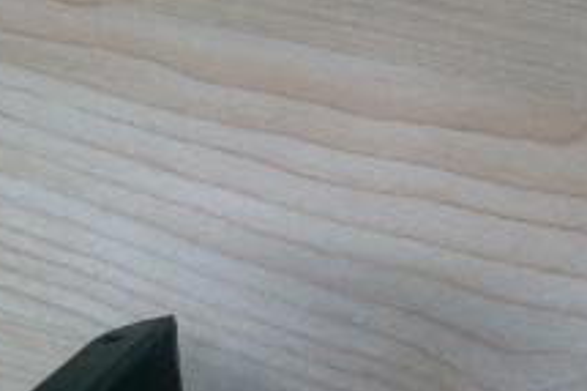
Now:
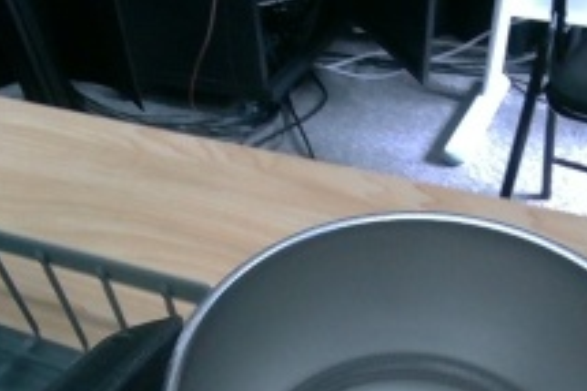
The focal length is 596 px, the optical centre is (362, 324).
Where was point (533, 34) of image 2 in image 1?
out of view
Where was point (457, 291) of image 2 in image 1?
out of view
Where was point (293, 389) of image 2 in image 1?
out of view
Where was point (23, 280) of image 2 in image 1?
out of view
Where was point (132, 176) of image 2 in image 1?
out of view
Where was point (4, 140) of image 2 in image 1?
out of view
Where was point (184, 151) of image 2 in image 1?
out of view
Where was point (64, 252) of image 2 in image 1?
out of view
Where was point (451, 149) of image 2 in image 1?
out of view
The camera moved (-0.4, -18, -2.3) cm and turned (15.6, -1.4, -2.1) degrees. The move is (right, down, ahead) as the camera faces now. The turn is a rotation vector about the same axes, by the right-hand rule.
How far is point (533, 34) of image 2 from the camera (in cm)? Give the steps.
Same point in image 1: out of view, so can't triangulate
Estimated depth ≈ 194.7 cm
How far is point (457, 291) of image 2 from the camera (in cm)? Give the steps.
Same point in image 1: out of view, so can't triangulate
Estimated depth ≈ 11.1 cm
